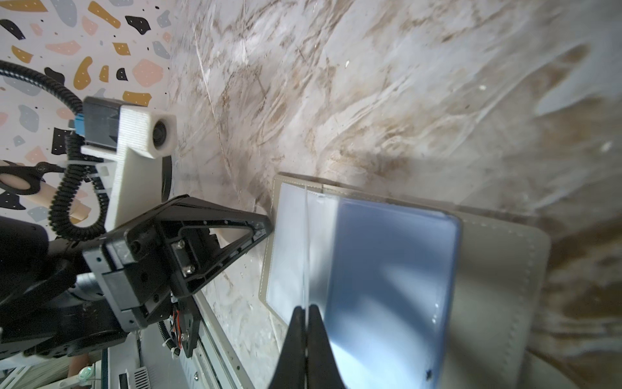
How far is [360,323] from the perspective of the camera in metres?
0.118

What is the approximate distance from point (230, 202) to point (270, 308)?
0.118 m

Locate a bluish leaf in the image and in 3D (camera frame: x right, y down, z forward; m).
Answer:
[387,286], at (0.040, 0.044, 0.108)

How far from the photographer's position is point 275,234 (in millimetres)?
182

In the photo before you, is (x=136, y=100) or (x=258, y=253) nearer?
(x=258, y=253)

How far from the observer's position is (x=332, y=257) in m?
0.135

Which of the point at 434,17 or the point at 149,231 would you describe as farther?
the point at 149,231

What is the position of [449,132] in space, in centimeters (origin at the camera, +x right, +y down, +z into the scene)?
(6.3, -2.5, 9.6)

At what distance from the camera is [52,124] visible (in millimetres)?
445

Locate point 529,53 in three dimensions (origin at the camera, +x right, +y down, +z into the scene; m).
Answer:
(0.081, -0.047, 0.079)

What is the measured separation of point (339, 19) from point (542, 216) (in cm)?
14.5

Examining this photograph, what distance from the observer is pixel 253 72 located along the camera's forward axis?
21.9cm

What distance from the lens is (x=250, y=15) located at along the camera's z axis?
0.748 feet

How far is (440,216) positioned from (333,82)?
0.101 meters

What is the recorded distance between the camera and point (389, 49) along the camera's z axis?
11.7cm

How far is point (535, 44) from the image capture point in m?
0.078

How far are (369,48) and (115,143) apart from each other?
0.567 feet

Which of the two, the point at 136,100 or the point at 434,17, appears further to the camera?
the point at 136,100
